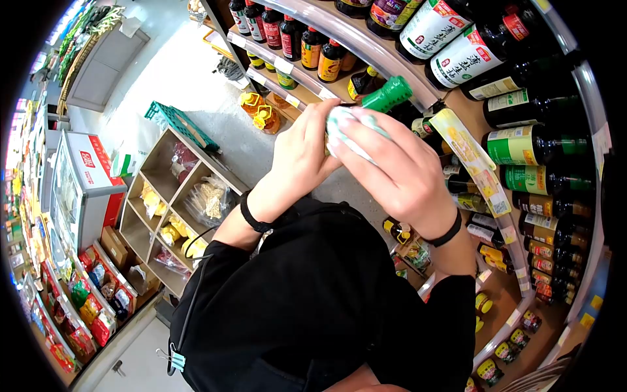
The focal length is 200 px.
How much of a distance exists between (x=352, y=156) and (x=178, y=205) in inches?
37.17

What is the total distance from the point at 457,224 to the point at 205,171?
1.04m

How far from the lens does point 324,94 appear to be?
58.1 cm

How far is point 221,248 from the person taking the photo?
33.7 cm

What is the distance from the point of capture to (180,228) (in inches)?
34.22

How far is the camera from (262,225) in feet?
1.14

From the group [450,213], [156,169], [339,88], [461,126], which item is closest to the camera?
[450,213]

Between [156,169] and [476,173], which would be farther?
[156,169]

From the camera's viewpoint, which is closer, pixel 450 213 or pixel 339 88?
pixel 450 213

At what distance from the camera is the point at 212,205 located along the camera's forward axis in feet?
3.05

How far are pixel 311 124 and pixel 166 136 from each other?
1.01 meters

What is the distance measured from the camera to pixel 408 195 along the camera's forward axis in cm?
16.6

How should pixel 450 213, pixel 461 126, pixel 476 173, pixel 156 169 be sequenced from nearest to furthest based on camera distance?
1. pixel 450 213
2. pixel 461 126
3. pixel 476 173
4. pixel 156 169

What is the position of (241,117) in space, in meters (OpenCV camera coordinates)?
(-0.580, -0.682, 1.500)

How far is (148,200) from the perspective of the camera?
2.767 ft

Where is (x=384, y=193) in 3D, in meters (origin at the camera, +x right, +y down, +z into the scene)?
(0.066, -0.005, 0.174)

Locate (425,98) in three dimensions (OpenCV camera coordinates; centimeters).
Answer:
(20.1, -17.8, 28.1)

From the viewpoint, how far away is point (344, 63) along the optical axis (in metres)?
0.49

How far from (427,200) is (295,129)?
0.19 metres

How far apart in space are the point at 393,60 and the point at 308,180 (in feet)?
0.86

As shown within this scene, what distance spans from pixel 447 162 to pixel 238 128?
149.5 centimetres

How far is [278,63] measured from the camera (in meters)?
0.56

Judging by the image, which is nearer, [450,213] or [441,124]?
[450,213]
